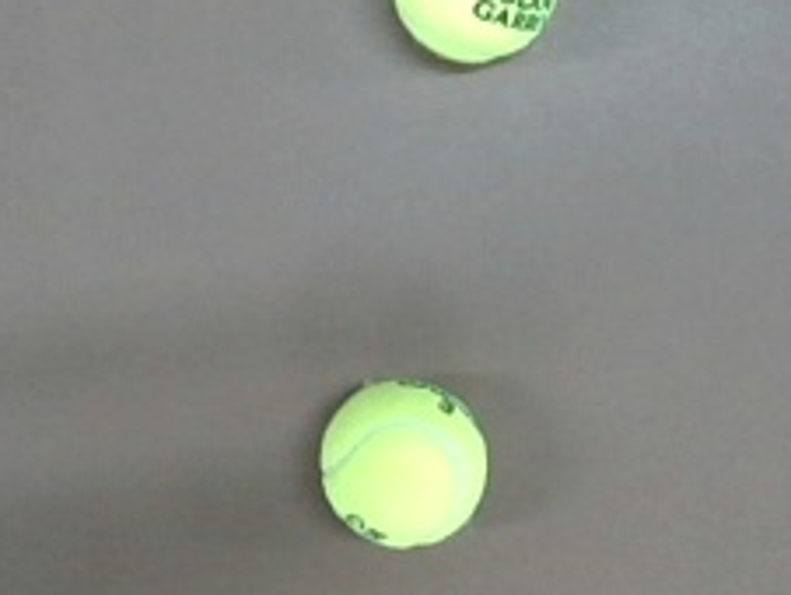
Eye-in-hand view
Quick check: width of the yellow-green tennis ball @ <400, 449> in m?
Approximately 0.064 m
